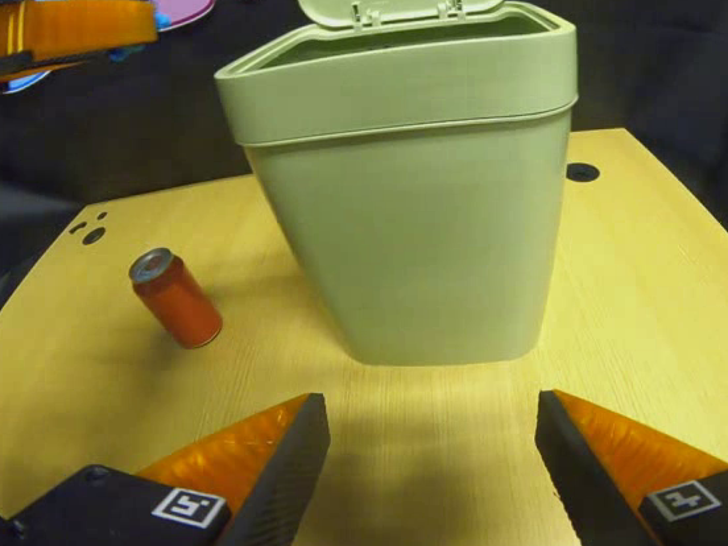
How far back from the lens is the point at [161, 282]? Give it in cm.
around 37.1 centimetres
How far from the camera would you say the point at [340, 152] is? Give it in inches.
around 8.2 inches
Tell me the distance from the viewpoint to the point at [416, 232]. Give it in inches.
around 9.5 inches
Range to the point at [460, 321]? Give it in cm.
around 30.0 centimetres
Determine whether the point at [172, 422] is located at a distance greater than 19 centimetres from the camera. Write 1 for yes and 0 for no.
1
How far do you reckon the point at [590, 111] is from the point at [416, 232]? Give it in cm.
around 49.1 centimetres
